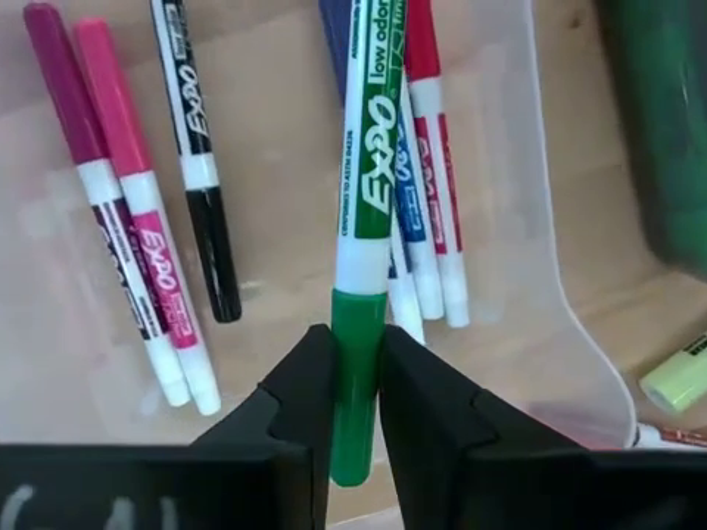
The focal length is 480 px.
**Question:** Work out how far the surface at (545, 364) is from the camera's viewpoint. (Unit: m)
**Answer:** It's about 0.206 m away.

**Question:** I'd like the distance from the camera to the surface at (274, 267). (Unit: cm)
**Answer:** Depth: 17.3 cm.

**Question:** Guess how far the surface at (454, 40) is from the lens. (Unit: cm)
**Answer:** About 16.7 cm.

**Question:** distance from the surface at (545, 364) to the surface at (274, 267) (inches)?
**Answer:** About 4.8 in apart.

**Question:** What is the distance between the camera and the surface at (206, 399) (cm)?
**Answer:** 17.3 cm or so.

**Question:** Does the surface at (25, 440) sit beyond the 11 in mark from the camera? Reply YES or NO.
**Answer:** NO.

